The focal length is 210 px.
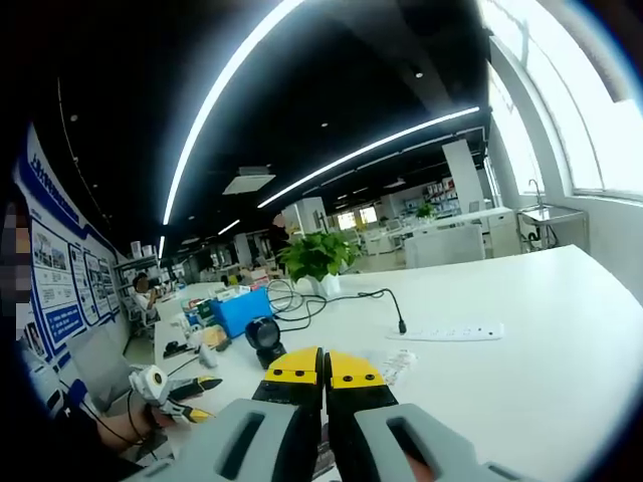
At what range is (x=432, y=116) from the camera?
299.2 centimetres

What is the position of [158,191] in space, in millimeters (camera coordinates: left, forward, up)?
(3342, 2924, 1079)

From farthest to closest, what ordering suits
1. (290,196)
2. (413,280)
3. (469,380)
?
(290,196)
(413,280)
(469,380)

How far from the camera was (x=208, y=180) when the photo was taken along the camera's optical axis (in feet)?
11.492

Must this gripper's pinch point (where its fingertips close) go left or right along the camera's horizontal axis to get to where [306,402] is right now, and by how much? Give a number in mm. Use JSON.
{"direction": "left", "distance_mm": 21}

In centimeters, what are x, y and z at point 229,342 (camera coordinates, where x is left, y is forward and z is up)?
(38.5, 66.4, -35.1)

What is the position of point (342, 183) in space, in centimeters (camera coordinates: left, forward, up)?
(-21.1, 524.3, 163.9)

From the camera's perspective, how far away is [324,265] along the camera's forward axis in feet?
3.058

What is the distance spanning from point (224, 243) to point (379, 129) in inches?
196.85

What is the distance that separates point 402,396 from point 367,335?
26.0 centimetres

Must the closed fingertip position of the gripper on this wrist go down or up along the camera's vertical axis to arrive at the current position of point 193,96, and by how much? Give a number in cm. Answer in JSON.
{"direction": "up", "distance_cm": 164.7}

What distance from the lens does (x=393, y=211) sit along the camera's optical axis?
16.155 feet

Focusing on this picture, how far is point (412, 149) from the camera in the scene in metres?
4.320

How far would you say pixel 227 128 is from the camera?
228.3cm

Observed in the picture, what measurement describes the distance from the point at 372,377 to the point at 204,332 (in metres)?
0.820

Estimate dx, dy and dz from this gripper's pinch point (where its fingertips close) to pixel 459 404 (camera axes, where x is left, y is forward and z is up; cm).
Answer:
(-18.3, 9.1, -18.7)

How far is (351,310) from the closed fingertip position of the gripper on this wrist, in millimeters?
657

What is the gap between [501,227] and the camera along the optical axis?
2.134 m

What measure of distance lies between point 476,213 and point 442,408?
11.420 ft

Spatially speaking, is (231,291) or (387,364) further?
(231,291)

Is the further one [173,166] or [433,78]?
[173,166]

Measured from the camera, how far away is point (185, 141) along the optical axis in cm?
185.5

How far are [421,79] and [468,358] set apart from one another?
314.1 cm

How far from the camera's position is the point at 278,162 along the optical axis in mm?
3813

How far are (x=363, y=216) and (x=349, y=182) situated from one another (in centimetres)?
96.5

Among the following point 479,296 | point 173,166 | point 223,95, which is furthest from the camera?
point 173,166

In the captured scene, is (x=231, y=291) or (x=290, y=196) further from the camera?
(x=290, y=196)
